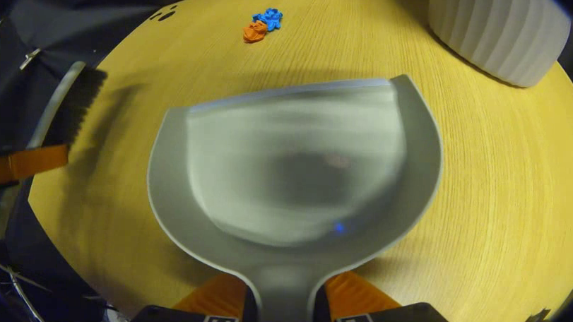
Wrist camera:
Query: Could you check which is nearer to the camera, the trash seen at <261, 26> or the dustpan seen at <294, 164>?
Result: The dustpan.
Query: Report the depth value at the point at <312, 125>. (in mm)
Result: Approximately 164 mm.
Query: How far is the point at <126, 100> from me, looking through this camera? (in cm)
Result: Approximately 25.8 cm.
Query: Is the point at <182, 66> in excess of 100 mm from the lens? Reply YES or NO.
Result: YES.
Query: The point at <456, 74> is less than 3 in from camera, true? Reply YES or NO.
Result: NO.
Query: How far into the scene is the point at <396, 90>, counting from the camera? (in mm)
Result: Approximately 156 mm.
